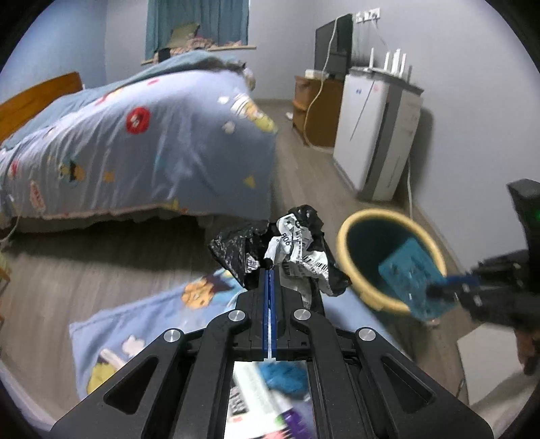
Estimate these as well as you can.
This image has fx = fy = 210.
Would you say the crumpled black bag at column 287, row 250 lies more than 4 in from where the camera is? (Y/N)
Y

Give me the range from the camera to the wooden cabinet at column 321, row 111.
48.1 in

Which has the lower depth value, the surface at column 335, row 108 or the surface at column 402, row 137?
the surface at column 402, row 137

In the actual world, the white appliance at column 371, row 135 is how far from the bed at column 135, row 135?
32.9 in

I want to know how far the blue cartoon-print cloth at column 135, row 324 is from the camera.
10.2 in

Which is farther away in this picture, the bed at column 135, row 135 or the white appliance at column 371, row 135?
the white appliance

